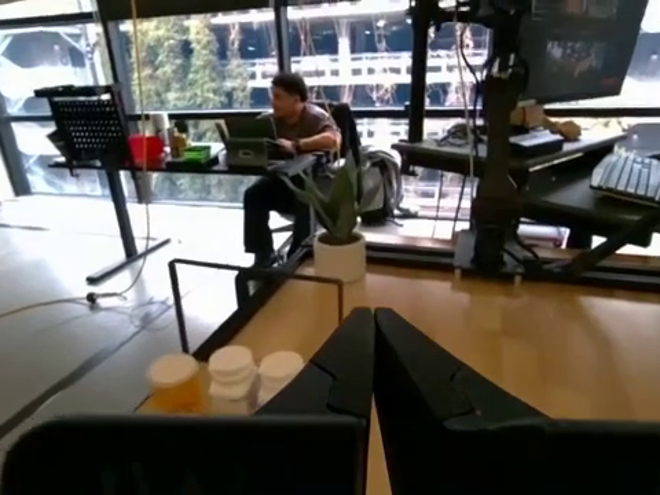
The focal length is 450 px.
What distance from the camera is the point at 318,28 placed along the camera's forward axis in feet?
9.749

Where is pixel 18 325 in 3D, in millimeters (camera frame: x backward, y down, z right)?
(-2328, 411, -1643)

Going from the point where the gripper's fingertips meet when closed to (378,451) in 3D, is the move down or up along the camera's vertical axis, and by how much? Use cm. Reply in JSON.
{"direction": "down", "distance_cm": 19.4}

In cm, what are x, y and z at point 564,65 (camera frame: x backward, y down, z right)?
(-99.2, -40.9, 52.6)

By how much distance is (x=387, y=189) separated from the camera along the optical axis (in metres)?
2.904

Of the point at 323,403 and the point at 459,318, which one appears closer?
the point at 323,403

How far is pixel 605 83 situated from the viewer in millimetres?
1105

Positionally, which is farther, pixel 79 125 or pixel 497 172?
pixel 79 125

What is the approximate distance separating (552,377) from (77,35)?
13.786ft

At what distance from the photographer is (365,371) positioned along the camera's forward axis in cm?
7.1

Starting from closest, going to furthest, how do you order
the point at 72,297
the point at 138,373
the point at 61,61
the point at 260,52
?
the point at 138,373 → the point at 72,297 → the point at 260,52 → the point at 61,61

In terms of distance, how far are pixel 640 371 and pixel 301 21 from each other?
3.018m

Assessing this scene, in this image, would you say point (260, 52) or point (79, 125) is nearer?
point (79, 125)

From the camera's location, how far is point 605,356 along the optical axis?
58.0cm

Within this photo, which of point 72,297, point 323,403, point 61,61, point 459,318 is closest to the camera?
point 323,403

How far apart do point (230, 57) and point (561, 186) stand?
9.233ft

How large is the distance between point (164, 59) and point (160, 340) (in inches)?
88.88

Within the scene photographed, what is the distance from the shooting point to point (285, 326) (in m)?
0.691

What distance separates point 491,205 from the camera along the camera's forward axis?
78.6 cm

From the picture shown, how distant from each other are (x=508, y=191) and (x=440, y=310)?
24.6 cm

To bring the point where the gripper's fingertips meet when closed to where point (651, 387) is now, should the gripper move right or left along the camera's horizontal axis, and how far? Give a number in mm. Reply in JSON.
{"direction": "right", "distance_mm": 374}

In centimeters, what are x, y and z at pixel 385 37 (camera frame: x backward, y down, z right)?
(-287.8, -135.5, 36.0)

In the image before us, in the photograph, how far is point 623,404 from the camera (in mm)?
499

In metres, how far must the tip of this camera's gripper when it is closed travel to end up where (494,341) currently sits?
0.573

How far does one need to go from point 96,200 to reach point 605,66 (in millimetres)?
4265

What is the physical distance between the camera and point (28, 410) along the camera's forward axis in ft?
5.678

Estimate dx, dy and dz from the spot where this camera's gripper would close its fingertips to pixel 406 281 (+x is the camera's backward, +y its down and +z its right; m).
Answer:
(-0.705, 0.042, 0.129)
